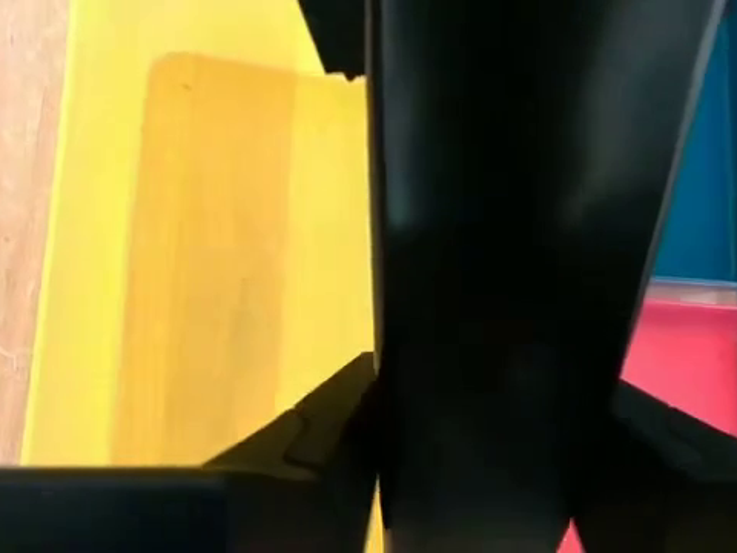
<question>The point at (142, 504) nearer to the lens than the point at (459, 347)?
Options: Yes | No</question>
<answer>Yes</answer>
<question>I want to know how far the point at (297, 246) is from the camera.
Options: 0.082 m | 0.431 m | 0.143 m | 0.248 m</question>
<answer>0.248 m</answer>
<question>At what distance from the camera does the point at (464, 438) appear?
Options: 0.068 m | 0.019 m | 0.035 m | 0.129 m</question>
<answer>0.068 m</answer>
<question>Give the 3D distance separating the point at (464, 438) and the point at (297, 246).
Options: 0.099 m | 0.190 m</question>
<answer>0.190 m</answer>
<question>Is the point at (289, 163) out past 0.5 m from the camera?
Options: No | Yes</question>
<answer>No</answer>
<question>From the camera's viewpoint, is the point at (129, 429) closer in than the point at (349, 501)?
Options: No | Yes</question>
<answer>No</answer>
